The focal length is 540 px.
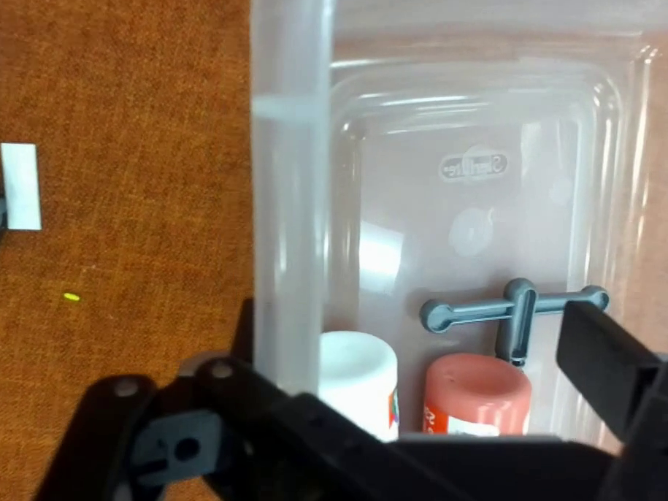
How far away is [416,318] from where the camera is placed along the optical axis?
0.944ft

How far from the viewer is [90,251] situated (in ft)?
0.809

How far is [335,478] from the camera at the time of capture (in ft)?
0.259

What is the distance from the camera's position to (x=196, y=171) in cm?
25.3

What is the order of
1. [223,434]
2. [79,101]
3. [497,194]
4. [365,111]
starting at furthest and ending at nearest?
[497,194] > [365,111] > [79,101] > [223,434]

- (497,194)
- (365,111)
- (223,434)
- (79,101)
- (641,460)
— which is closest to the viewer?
(641,460)

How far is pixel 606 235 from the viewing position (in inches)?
12.30

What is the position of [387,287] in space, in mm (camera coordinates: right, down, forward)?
(28, 19, 280)

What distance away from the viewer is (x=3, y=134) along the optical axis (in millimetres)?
226

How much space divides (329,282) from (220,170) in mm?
78

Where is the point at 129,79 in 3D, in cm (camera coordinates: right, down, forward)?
(-9.1, -7.6, 23.6)

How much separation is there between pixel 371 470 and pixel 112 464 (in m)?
0.042

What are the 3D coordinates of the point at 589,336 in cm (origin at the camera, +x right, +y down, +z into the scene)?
(6.9, 2.3, 14.6)

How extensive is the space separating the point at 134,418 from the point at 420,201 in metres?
0.204

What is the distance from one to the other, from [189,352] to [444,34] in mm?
202

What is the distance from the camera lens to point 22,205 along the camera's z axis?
234mm

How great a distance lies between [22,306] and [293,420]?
0.205m

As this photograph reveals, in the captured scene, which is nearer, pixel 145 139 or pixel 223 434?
pixel 223 434

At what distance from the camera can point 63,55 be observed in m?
0.227

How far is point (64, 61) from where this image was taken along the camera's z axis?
227 millimetres

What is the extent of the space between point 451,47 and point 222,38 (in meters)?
0.111

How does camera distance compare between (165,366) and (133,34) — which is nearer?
(133,34)

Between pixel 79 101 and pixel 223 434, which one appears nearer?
pixel 223 434
